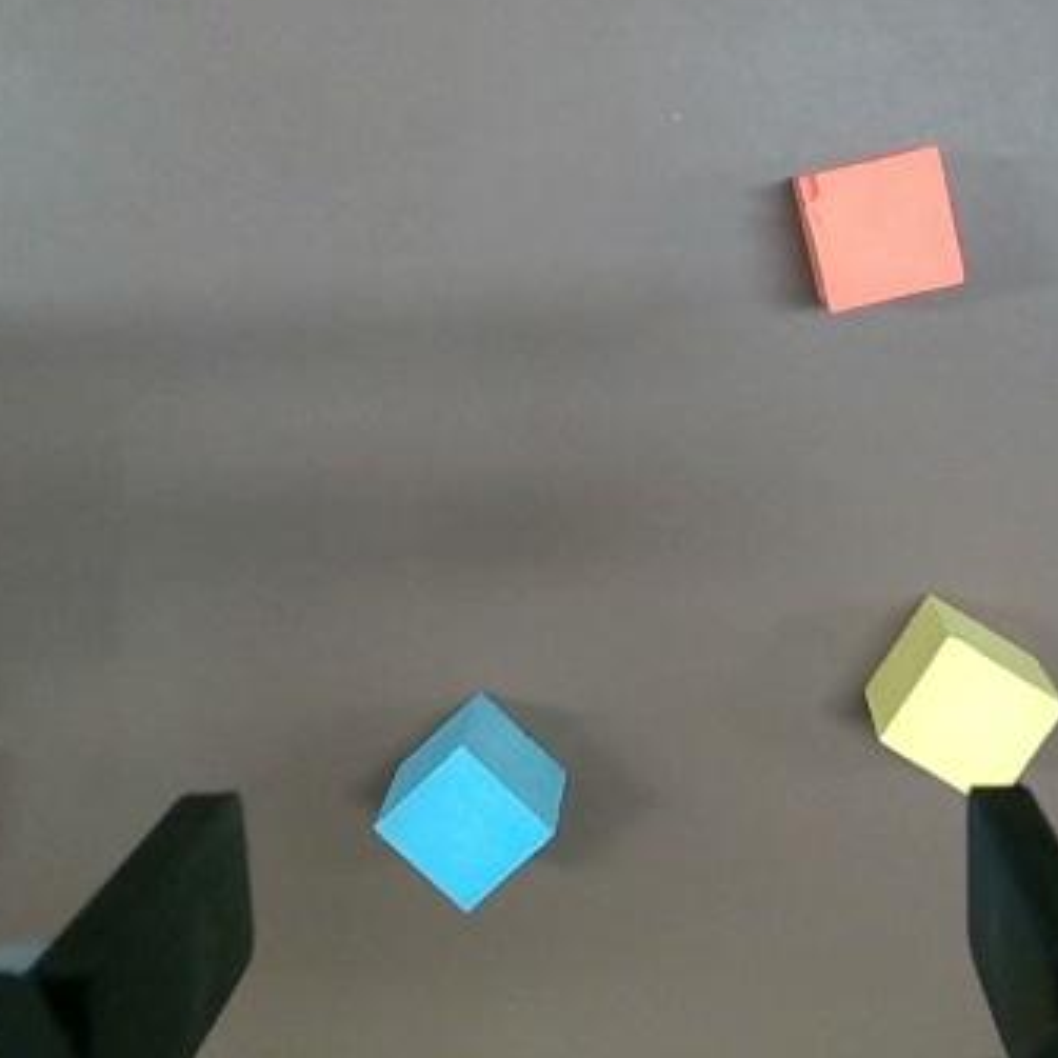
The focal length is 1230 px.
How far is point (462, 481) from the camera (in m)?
0.596
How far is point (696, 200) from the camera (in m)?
0.575
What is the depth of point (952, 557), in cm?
59.7
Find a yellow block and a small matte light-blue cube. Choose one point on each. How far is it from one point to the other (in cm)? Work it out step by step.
Yellow block: pixel (961, 702), depth ≈ 54.5 cm
Small matte light-blue cube: pixel (472, 810), depth ≈ 55.6 cm
Difference across the image ≈ 22.7 cm
Depth difference = 55.6 − 54.5 = 1.1 cm
Total distance = √(difference across the image² + depth difference²) = √(22.7² + 1.1²) = 22.7 cm
